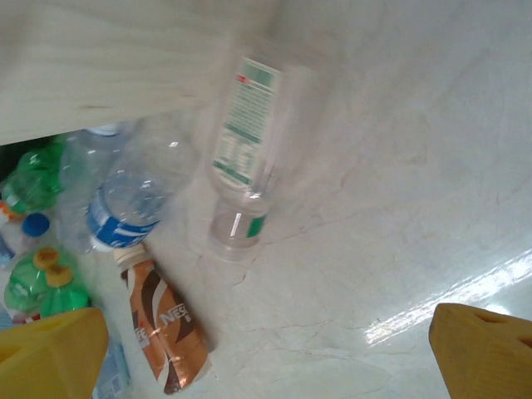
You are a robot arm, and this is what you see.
foreground pick, the green-white label at pixel x=248, y=116 vs the blue cap ... green-white label
the green-white label at pixel x=248, y=116 real-world length (centimetres) ... 7.5
Euclidean the blue cap at pixel x=36, y=224–the green-white label at pixel x=248, y=116 (centimetres) ... 40.2
